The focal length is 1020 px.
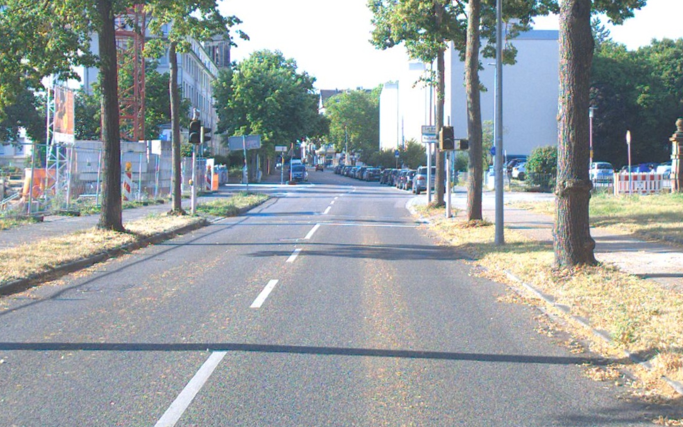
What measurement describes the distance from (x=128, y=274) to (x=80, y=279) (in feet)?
3.03

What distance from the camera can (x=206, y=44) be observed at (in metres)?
30.8

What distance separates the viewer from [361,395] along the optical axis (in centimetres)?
726

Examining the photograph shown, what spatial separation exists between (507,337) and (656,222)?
1656cm

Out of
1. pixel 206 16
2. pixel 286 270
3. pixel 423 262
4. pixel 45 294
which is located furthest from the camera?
pixel 206 16

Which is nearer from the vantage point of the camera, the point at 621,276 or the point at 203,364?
the point at 203,364

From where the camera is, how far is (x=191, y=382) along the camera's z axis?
7.48m

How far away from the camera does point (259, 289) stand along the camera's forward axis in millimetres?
13598

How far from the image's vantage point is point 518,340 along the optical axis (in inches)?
375

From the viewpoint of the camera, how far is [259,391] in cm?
727

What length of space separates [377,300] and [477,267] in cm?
485

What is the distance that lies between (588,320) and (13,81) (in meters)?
13.6

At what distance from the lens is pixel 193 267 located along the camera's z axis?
55.3 feet

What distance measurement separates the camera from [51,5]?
20.9m

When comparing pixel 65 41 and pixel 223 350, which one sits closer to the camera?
pixel 223 350

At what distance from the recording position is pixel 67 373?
8080 millimetres

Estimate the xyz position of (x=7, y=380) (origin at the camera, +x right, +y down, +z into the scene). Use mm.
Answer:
(-2506, 1188, 7808)

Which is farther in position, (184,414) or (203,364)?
(203,364)

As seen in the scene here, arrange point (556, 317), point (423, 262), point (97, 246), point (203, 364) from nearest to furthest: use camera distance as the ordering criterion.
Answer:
point (203, 364) < point (556, 317) < point (423, 262) < point (97, 246)

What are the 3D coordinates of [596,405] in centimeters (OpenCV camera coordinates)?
(173, 124, 689)

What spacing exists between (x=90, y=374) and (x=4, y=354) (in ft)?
4.69

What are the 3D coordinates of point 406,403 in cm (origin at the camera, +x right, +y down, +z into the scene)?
(43, 121, 685)

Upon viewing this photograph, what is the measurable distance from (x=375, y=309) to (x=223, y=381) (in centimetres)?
426
